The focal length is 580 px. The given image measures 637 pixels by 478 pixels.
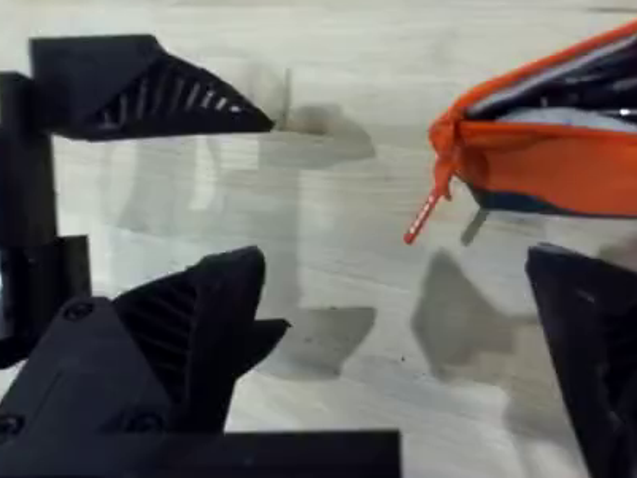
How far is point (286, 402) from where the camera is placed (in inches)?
15.70

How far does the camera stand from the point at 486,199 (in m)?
0.327

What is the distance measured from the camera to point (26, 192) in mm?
255

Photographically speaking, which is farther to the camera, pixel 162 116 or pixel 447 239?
pixel 447 239

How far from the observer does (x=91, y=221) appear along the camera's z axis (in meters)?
0.504

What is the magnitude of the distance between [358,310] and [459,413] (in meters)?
0.090

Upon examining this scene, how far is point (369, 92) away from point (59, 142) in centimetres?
29.4

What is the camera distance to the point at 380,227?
1.228ft

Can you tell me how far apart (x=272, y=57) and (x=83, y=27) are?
204 mm

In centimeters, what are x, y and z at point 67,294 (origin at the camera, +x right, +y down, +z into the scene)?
(-11.7, 2.6, 29.2)

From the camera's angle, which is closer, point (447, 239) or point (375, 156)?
point (447, 239)

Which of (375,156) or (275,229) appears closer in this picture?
(375,156)

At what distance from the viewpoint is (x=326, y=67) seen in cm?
40.3

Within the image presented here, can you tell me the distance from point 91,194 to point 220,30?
0.571ft

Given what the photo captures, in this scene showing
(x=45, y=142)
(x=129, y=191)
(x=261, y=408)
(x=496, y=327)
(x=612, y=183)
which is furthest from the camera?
(x=129, y=191)

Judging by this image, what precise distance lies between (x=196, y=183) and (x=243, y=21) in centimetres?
12.7

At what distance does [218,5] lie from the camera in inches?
17.90

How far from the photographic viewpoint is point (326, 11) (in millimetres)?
406

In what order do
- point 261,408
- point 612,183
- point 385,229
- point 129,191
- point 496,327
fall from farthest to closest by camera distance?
point 129,191 > point 261,408 > point 385,229 > point 496,327 > point 612,183

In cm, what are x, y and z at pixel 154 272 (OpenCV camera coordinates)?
(-12.4, 2.5, 46.6)

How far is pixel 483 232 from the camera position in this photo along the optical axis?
1.115 feet

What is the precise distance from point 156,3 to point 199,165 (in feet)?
0.481

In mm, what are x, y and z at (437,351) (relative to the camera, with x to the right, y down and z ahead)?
(73, 69, 350)
